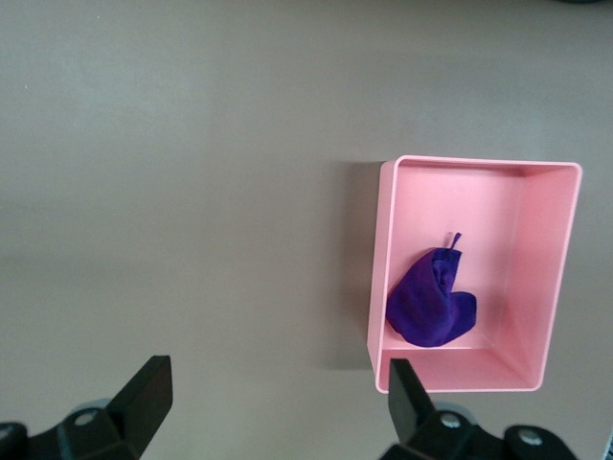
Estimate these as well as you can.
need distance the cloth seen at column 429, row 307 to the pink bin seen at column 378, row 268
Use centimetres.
Roughly 9.1 centimeters.
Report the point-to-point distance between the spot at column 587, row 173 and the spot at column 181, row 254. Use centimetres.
Roughly 63.1 centimeters.
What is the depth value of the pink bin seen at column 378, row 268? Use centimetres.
Roughly 53.0 centimeters.
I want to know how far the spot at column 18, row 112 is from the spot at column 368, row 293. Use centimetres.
Roughly 55.7 centimeters.
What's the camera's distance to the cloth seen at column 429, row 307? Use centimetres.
Roughly 52.8 centimeters.
